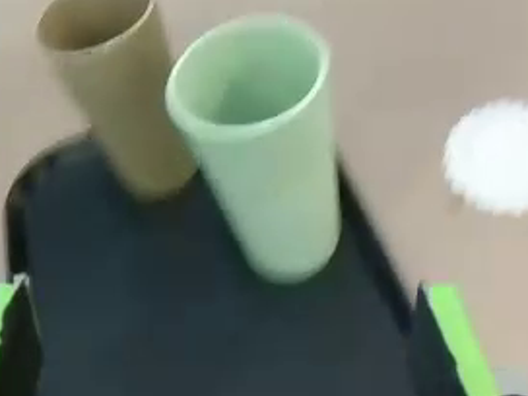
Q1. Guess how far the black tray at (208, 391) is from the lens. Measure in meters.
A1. 0.416m

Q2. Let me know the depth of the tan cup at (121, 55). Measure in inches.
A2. 16.9in

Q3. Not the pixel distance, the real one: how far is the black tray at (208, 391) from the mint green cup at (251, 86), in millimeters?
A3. 194mm

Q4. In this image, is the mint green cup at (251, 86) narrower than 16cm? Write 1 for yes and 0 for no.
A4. 1

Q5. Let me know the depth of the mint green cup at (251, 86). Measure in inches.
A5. 16.5in

